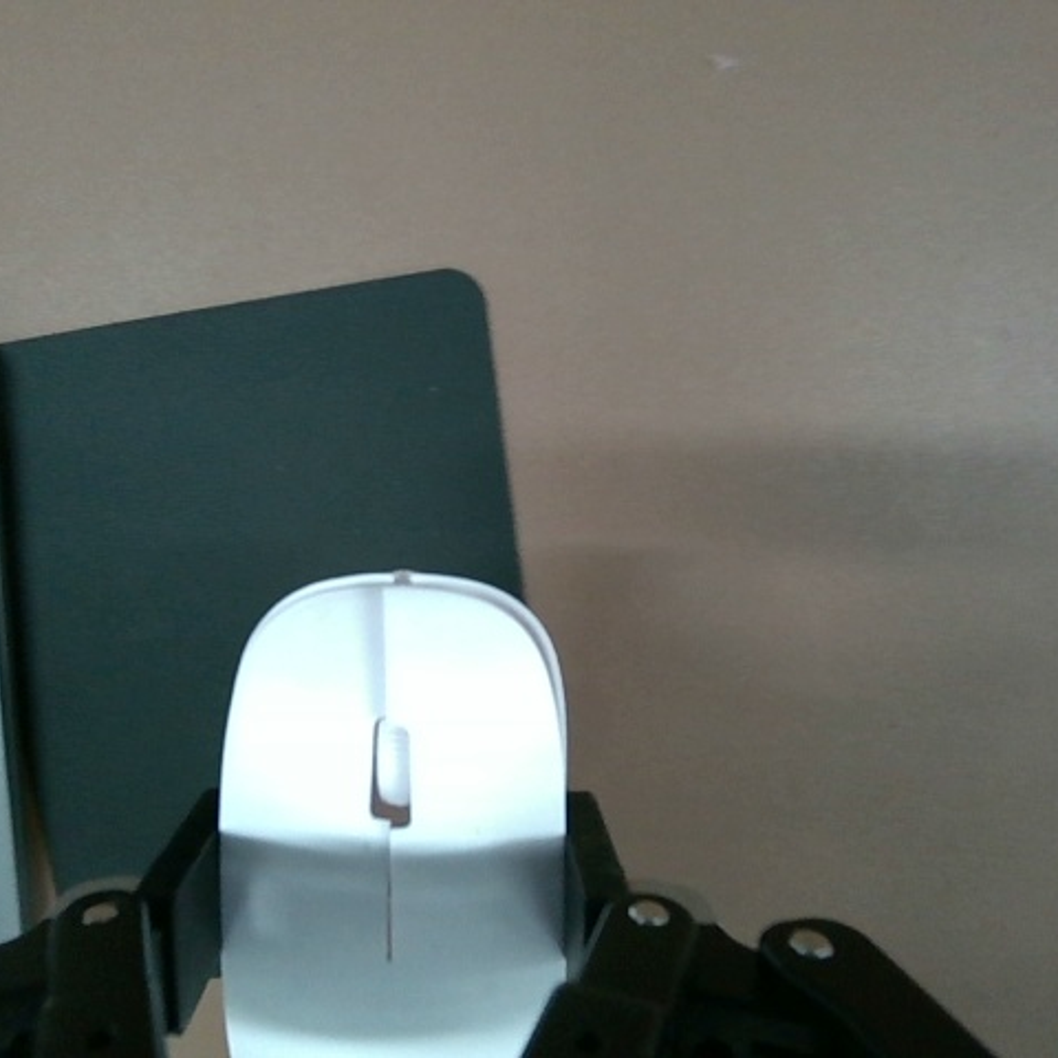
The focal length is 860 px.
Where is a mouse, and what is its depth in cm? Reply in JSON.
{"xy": [391, 792], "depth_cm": 13.2}
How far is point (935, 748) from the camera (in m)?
0.25
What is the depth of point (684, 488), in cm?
24.3
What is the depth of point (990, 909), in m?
0.25
